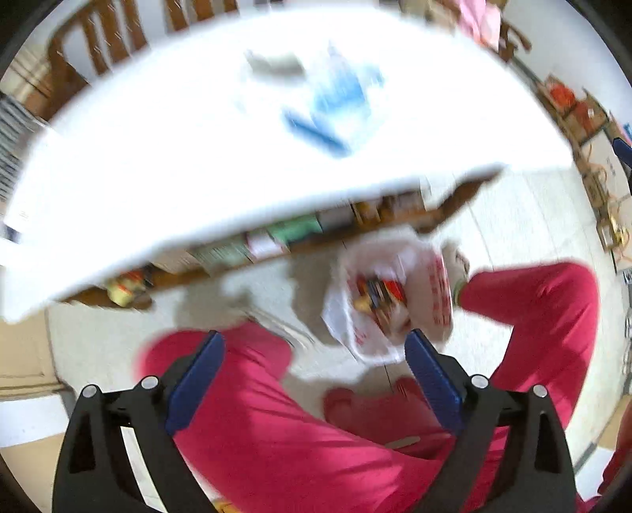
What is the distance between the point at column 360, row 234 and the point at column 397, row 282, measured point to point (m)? About 0.177 meters
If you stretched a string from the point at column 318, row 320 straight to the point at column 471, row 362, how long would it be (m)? About 0.528 meters
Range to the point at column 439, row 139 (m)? About 0.179 meters
